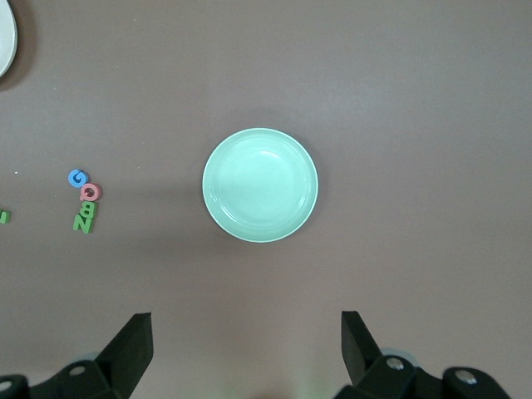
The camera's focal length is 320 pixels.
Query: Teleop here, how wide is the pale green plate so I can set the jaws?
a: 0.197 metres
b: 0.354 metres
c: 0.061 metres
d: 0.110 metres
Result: a
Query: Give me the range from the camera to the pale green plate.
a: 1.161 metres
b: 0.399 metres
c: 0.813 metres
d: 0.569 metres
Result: d
